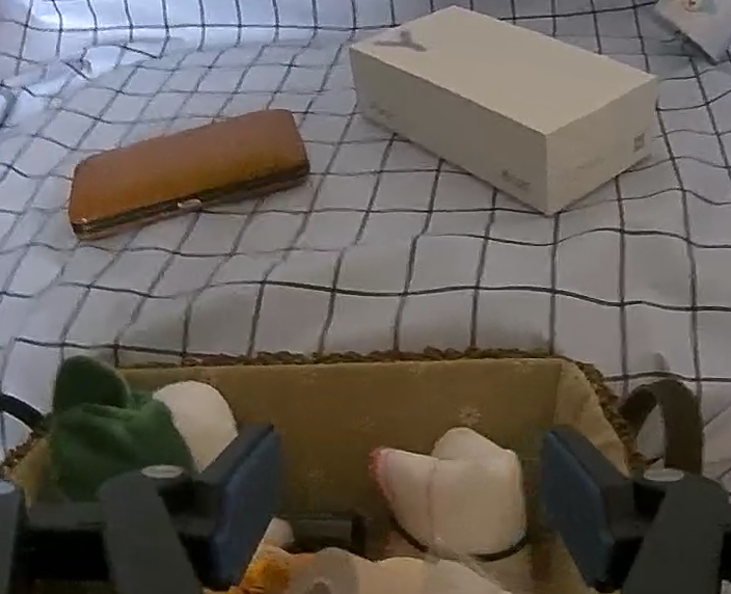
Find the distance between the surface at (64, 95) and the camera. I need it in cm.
60.1 cm
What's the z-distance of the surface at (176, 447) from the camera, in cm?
28.1 cm
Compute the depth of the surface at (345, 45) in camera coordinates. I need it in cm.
60.2 cm
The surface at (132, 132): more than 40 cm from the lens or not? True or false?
True
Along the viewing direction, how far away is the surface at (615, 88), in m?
0.386 m
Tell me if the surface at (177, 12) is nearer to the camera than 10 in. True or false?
False
